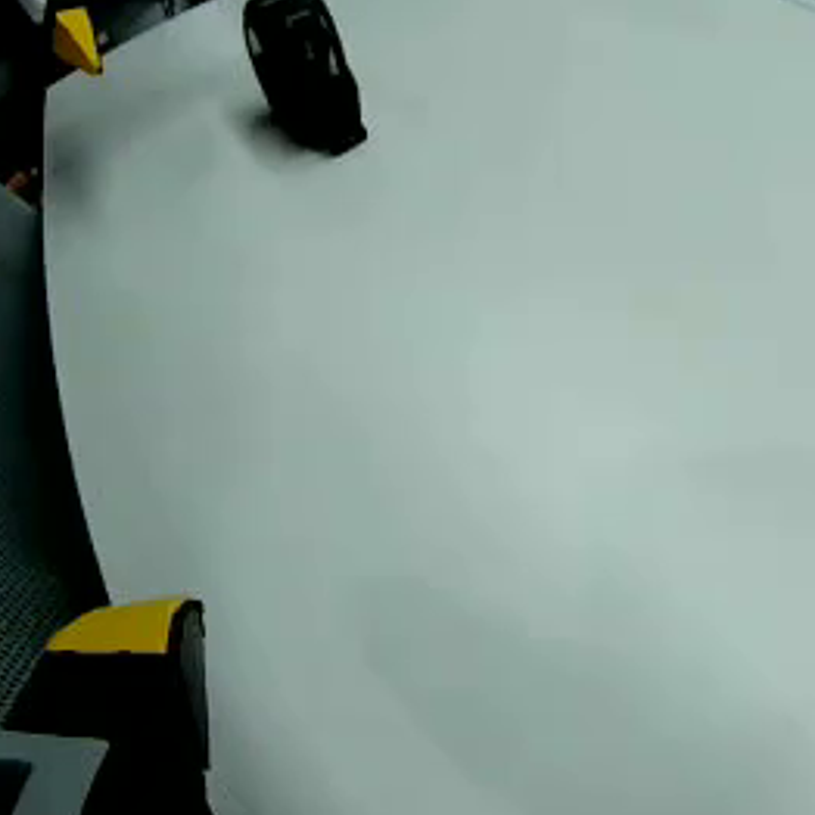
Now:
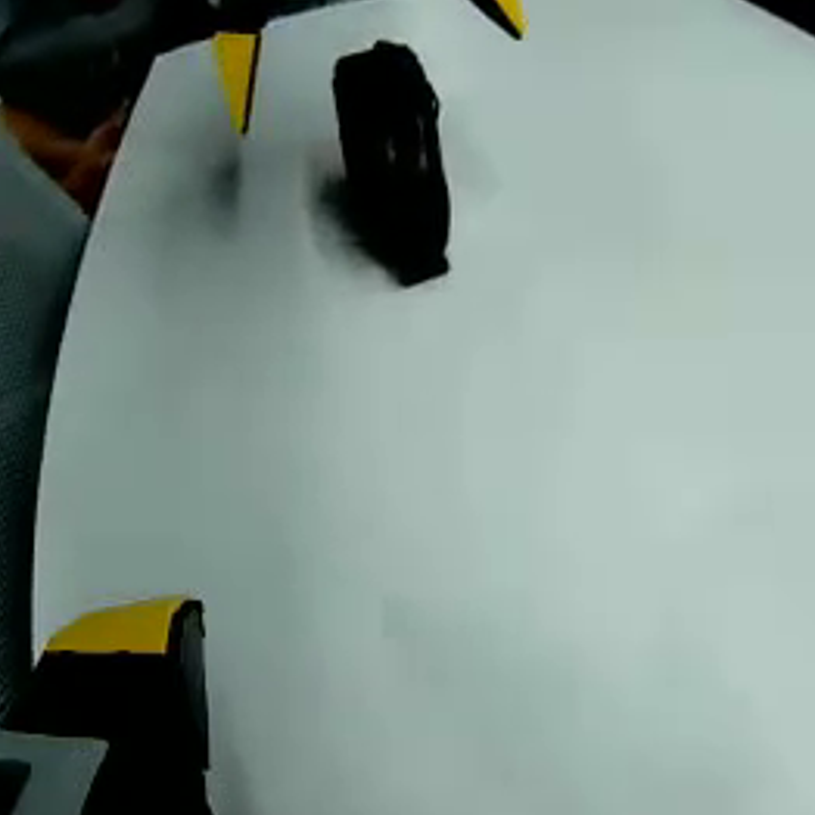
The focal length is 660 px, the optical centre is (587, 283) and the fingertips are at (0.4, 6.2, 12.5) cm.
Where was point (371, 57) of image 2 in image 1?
out of view
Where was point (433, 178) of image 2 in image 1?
[343, 75]
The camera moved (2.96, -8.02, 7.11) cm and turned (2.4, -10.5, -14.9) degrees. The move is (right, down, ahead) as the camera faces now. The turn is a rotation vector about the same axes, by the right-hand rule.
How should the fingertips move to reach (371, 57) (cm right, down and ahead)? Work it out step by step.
Match in image 1: out of view, so can't triangulate
Depth ≈ 30.0 cm
Right of the camera ≈ -10.6 cm
Down from the camera ≈ -11.1 cm
From the fingertips = (right, down, depth) - fingertips = (-10.6, -11.1, 30.0) - (0.4, 6.2, 12.5) = (-11.0, -17.3, 17.5) cm
Between the fingers? no
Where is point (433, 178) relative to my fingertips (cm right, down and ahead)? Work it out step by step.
Match in image 1: (343, 75)
Lens distortion: too large to triangulate
Depth ≈ 29.8 cm
Right of the camera ≈ -7.1 cm
Down from the camera ≈ -4.8 cm
From the fingertips = (right, down, depth) - fingertips = (-7.1, -4.8, 29.8) - (0.4, 6.2, 12.5) = (-7.5, -11.0, 17.3) cm
Between the fingers? no
